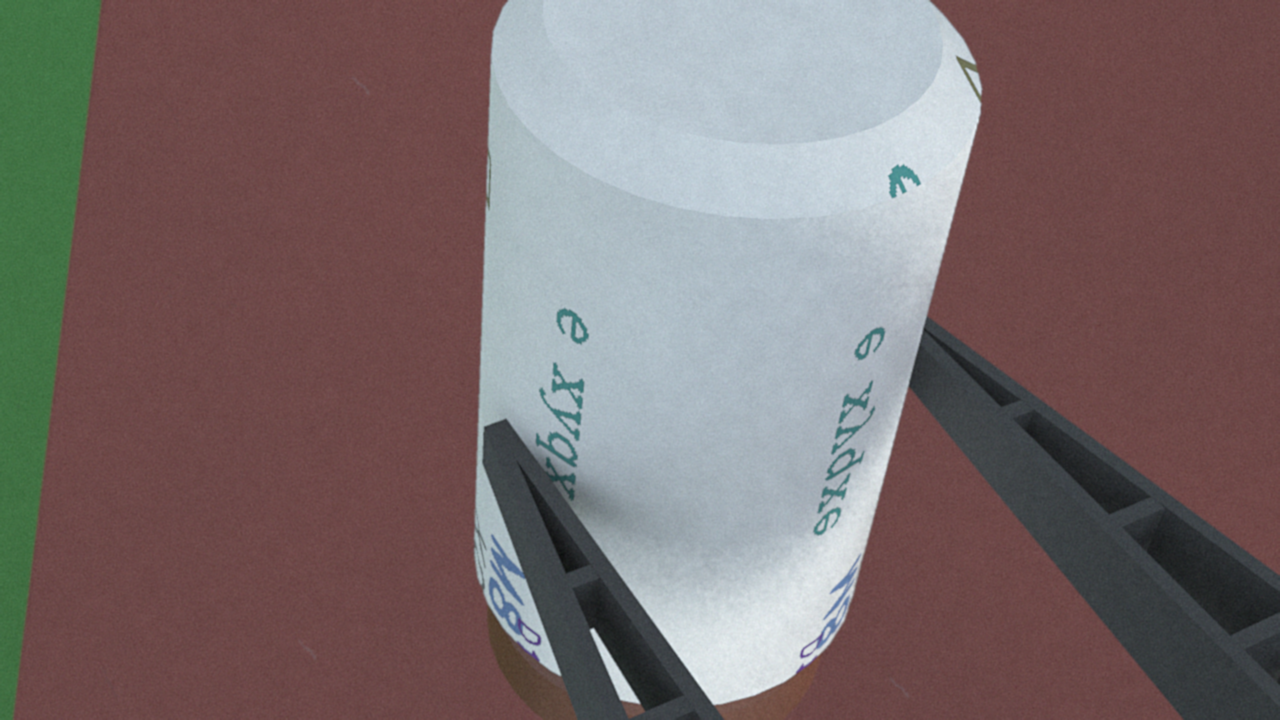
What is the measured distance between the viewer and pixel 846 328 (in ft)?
0.748

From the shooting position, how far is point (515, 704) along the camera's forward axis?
0.544m

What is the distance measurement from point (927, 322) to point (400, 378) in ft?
1.013

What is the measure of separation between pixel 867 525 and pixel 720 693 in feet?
0.109

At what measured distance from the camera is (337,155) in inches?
22.64

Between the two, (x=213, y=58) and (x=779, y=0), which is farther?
(x=213, y=58)

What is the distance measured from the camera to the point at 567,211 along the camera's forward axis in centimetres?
22.0

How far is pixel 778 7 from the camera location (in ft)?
0.757

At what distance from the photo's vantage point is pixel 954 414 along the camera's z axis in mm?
269

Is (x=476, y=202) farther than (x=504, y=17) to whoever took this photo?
Yes

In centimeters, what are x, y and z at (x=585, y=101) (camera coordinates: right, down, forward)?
(-0.6, -3.0, 21.5)

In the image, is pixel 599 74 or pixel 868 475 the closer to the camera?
pixel 599 74

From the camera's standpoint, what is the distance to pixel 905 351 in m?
0.244

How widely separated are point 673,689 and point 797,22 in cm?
8.3

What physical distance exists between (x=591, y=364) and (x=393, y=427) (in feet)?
1.095

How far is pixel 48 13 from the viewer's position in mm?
1340

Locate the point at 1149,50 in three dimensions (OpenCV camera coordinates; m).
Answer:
(0.160, -0.097, 0.580)
